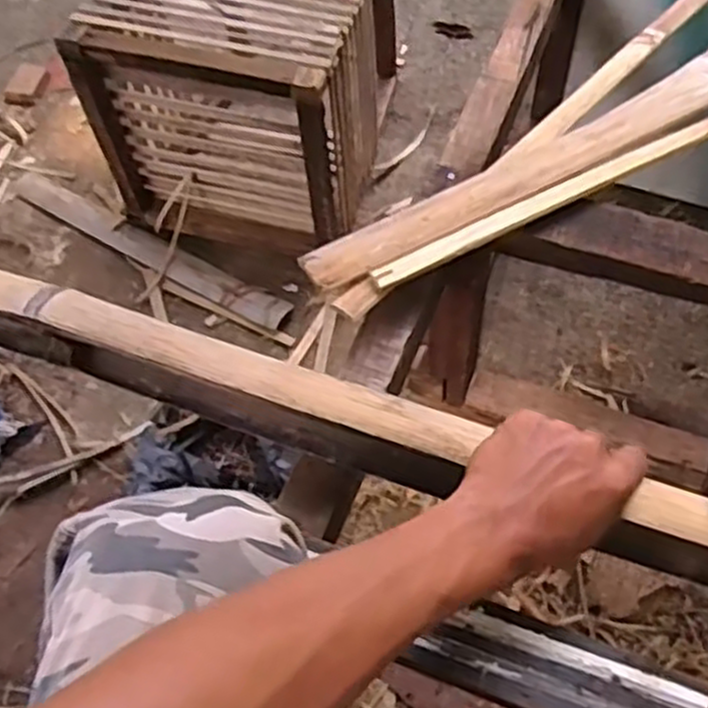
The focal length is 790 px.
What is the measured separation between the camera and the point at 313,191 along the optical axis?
3.193 ft

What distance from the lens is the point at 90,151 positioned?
1237mm

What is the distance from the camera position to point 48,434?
998mm

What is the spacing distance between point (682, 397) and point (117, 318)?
0.715m

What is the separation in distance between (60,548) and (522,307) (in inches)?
28.38

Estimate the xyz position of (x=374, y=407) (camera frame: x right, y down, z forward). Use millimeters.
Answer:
(13, 34, 505)

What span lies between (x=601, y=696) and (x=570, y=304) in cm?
62.8

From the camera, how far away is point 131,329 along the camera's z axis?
0.535 meters

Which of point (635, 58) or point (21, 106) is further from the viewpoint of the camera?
point (21, 106)

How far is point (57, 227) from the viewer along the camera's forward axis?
3.766 feet

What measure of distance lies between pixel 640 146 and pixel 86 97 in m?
0.642

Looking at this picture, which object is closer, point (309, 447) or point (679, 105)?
point (309, 447)

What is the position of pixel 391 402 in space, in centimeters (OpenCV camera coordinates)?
(2.4, 3.1, 50.8)

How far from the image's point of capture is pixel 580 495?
0.433 m

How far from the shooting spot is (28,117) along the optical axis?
129.3 centimetres

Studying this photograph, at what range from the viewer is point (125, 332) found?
0.534m

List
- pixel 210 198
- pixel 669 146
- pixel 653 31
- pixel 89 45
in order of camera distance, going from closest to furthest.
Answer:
pixel 669 146, pixel 653 31, pixel 89 45, pixel 210 198

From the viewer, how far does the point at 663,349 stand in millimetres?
985

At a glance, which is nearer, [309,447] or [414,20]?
[309,447]

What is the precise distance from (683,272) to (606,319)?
405 mm

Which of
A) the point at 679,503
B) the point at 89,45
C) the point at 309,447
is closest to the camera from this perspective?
the point at 679,503

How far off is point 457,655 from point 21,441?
0.693 m

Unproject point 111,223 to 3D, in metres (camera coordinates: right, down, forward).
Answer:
(-0.340, -0.185, 1.145)
